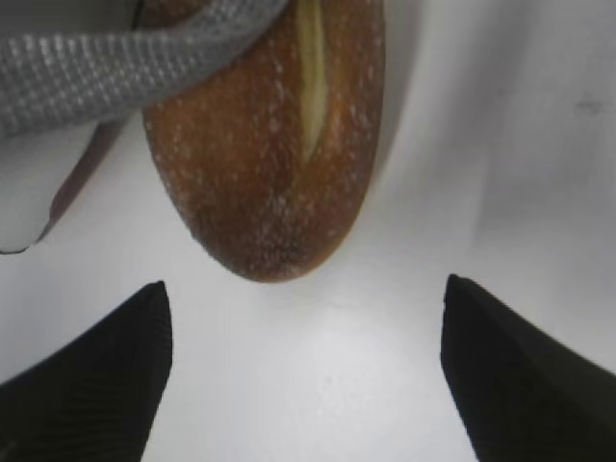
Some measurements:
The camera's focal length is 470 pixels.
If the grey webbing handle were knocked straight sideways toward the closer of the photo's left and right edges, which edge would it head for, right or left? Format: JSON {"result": "left"}
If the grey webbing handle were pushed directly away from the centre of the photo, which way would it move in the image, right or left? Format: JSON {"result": "left"}
